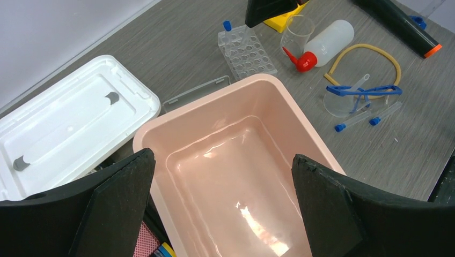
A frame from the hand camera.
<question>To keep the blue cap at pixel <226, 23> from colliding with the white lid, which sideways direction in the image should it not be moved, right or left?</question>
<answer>Left</answer>
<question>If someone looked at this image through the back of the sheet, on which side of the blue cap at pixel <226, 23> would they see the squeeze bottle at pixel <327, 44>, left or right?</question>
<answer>Left</answer>
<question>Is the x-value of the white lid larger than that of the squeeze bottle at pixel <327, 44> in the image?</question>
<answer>No</answer>
